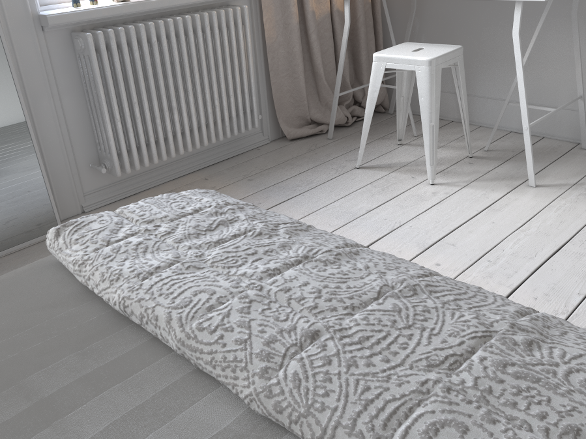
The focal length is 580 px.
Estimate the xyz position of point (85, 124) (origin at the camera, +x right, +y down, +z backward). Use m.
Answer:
(-0.88, -0.41, -2.44)

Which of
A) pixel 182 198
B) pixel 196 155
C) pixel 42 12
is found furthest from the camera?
pixel 196 155

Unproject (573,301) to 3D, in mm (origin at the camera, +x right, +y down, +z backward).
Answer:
(824, 243, -1713)

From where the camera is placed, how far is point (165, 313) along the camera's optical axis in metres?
0.74

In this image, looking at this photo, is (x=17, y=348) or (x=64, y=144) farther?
(x=64, y=144)

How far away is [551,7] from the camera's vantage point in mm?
2758

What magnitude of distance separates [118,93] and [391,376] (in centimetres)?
211

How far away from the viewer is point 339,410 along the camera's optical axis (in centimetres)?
57

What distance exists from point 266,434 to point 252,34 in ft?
8.64

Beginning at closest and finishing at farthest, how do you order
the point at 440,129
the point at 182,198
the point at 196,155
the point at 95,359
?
the point at 95,359, the point at 182,198, the point at 196,155, the point at 440,129

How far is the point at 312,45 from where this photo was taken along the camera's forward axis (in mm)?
3021

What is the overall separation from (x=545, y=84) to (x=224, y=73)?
1.59 meters

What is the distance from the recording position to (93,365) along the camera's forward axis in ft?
2.40

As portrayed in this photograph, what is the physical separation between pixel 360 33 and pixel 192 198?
241 cm

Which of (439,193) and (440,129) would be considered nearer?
(439,193)

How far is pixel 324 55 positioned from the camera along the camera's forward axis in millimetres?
3149

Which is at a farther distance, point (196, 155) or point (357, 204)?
point (196, 155)

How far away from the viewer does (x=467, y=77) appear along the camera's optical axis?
3.18 meters

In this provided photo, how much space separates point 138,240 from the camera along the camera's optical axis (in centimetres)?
93

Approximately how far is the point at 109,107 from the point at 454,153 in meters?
1.64

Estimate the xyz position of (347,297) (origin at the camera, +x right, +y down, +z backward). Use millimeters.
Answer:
(68, 100, -733)

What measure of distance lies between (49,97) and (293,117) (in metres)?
1.35

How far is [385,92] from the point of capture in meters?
3.45
